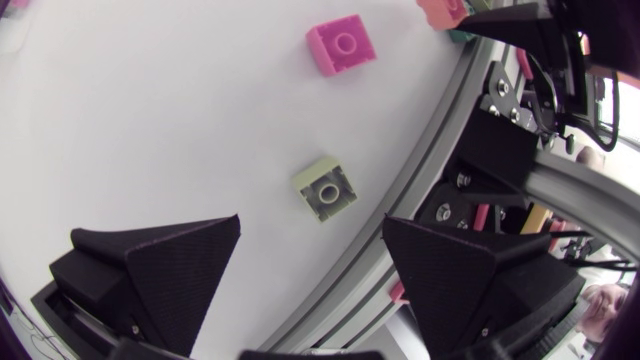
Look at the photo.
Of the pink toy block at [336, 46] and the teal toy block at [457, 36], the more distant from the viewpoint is the teal toy block.
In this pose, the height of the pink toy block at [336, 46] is 2.3 cm.
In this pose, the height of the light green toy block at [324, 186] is 2.3 cm.
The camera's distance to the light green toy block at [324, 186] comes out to 14.0 cm.
